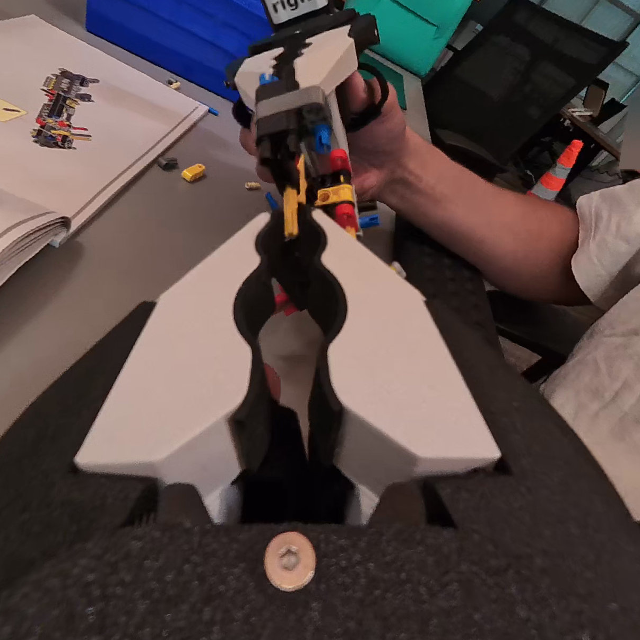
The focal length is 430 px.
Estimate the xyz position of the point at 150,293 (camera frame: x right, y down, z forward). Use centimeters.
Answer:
(-10.0, -1.8, 24.5)

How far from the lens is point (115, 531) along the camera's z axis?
2.31 inches

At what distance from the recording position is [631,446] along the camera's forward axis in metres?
0.292

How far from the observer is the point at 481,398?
7.8 centimetres

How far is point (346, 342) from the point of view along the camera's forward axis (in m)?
0.087

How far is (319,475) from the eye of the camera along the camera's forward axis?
0.740 feet

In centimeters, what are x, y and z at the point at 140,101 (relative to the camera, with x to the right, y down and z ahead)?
(-17.1, -21.0, 37.2)

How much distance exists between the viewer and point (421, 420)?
7.5 cm

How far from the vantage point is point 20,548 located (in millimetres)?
57

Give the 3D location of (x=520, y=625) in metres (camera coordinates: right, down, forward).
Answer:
(0.021, 0.031, 0.051)

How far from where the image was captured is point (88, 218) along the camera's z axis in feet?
0.833

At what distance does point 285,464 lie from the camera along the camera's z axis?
22.1 centimetres

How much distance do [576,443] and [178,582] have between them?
0.198ft
